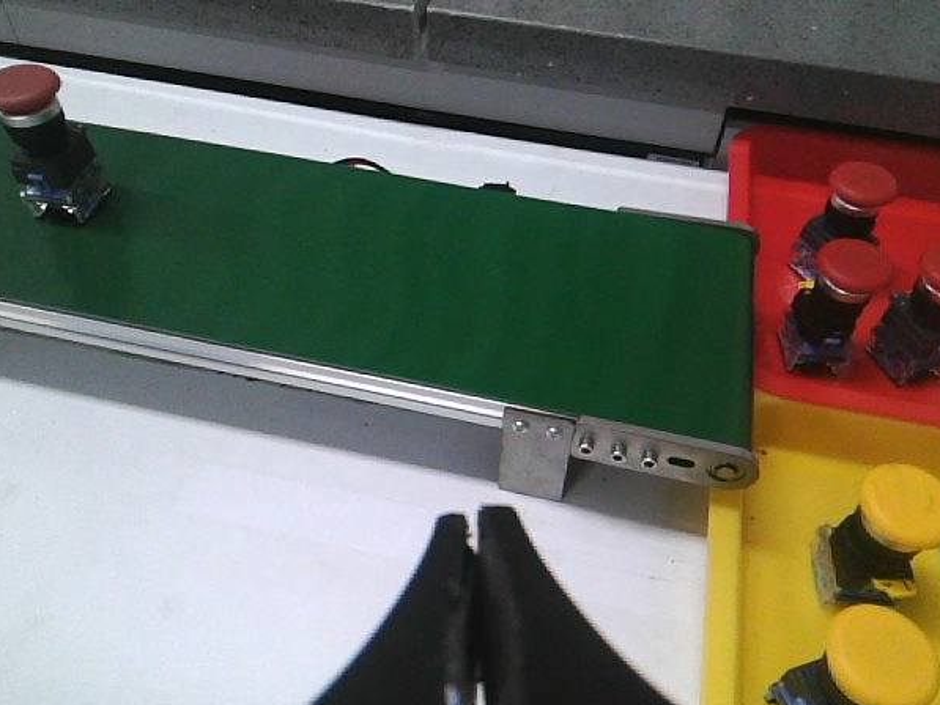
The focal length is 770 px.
Q1. In inches, what is the displacement from the camera's optical center to the yellow button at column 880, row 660? Use the axes x right, y down, z forward.
A1. (5.6, 4.1, 10.6)

